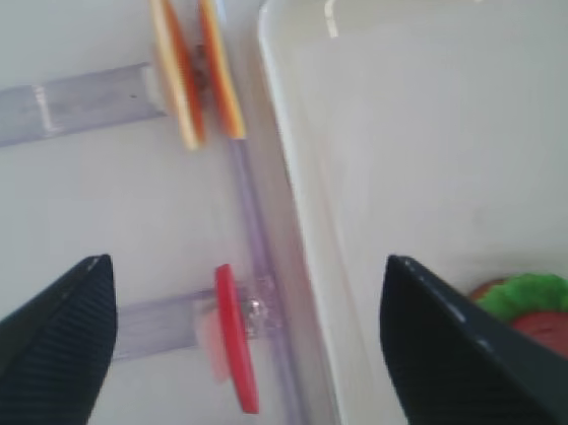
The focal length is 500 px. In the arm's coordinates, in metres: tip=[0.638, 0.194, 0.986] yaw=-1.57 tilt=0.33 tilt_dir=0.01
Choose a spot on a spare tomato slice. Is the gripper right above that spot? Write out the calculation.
Spare tomato slice: pixel (234, 345)
Spot straight below the gripper: (243, 190)
Gap right in the image: about -0.005 m
Gap up in the image: about -0.067 m
Image right, in the arm's axes = (cos(yaw), sin(yaw)) = (cos(-1.57), sin(-1.57)) = (0.001, -1.000)
Image up, in the arm's axes = (-sin(yaw), cos(yaw)) = (1.000, 0.001)
Move = gap right * image right + gap up * image up = -0.005 * (0.001, -1.000) + (-0.067) * (1.000, 0.001) = (-0.067, 0.005) m
Goal = tip + move = (0.638, 0.194) + (-0.067, 0.005) = (0.571, 0.199) m
Length of the move = sqrt((-0.067)^2 + 0.005^2) = 0.067 m
Lined up (within 0.02 m)? 0.067 >= 0.02, so no
